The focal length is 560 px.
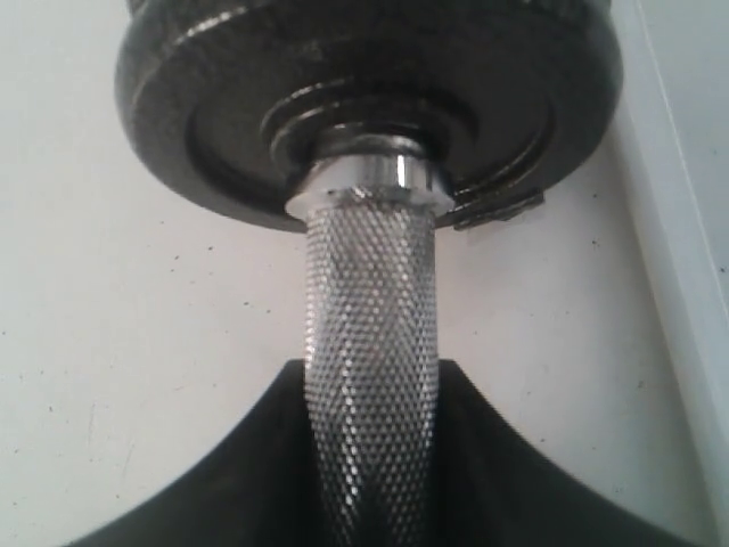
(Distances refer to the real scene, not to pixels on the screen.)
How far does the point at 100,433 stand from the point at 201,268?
0.056 metres

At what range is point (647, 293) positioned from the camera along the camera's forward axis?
0.525 feet

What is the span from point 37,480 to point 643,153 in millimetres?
204

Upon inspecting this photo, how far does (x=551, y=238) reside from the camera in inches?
6.57

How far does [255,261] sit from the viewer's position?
0.575 ft

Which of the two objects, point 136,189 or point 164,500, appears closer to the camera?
point 164,500

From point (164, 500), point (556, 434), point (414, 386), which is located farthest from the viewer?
point (556, 434)

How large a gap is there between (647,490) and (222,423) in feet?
0.384

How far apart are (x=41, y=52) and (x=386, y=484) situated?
194 mm

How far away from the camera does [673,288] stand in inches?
6.26

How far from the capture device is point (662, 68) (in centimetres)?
17.4

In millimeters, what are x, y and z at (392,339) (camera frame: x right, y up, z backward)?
(5, -14, -86)

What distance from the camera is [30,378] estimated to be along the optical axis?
0.571 ft

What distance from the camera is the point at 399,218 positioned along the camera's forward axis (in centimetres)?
8.8

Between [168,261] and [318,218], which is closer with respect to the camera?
[318,218]

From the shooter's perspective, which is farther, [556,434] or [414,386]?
[556,434]

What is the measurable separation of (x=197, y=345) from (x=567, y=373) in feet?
0.356

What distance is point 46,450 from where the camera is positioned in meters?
0.168

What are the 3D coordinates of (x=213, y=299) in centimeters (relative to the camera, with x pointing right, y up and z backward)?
(-4.6, -1.6, -17.4)

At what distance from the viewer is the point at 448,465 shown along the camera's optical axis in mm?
84

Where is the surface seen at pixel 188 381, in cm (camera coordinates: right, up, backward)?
(-5.2, -4.0, -16.9)

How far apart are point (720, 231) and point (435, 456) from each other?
12.2cm

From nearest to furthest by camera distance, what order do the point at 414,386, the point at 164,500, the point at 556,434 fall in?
the point at 164,500 → the point at 414,386 → the point at 556,434
